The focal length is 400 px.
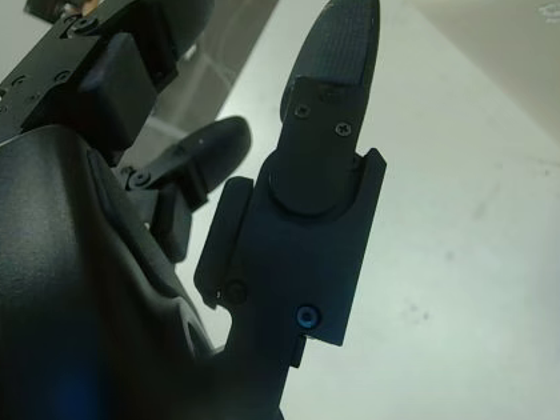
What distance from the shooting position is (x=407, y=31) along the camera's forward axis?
167mm

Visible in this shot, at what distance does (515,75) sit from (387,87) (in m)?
0.10

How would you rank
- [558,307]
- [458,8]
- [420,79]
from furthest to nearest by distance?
[420,79], [558,307], [458,8]

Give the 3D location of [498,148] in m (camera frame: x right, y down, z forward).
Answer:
(0.062, -0.017, 0.126)

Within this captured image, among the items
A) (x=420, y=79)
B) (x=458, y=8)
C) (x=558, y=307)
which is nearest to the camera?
(x=458, y=8)

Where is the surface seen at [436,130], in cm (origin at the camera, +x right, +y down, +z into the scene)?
(5.1, -2.6, 14.3)

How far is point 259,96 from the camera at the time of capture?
246 millimetres

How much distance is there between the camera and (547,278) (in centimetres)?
10.7

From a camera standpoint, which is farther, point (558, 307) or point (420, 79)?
point (420, 79)

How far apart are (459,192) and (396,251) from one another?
2.6cm

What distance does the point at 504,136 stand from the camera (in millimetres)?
126

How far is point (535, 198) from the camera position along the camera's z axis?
4.53 inches

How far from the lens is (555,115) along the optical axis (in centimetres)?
8.1

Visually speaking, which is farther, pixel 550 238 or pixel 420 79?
pixel 420 79

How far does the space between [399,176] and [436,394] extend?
0.229 feet

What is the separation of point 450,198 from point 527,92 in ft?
0.19

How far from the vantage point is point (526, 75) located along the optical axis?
0.232 feet

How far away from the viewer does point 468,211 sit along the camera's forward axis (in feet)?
0.41

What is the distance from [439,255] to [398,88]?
6.8 centimetres

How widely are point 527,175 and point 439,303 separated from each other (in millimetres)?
42

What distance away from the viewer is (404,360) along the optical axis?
4.90 inches

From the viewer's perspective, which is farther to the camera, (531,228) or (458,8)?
(531,228)

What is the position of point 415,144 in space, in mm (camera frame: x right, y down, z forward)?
(45, -22, 147)
